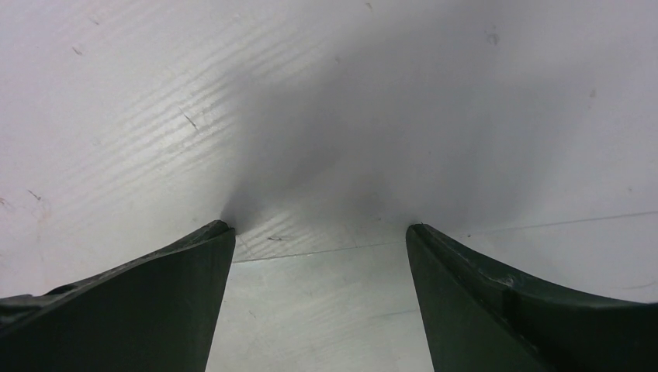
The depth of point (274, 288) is 6.5 inches.
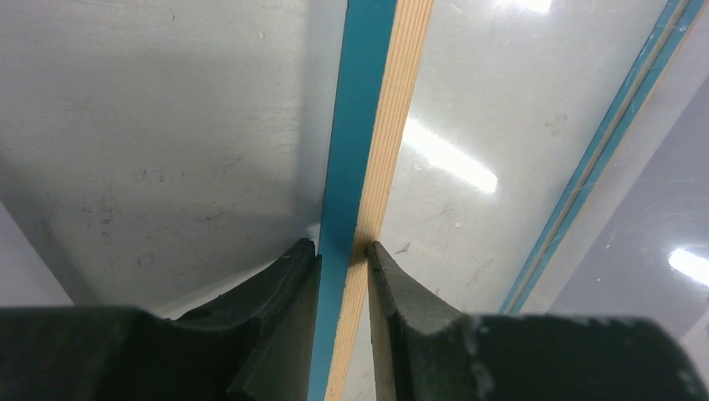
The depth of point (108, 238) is 3.9 inches.
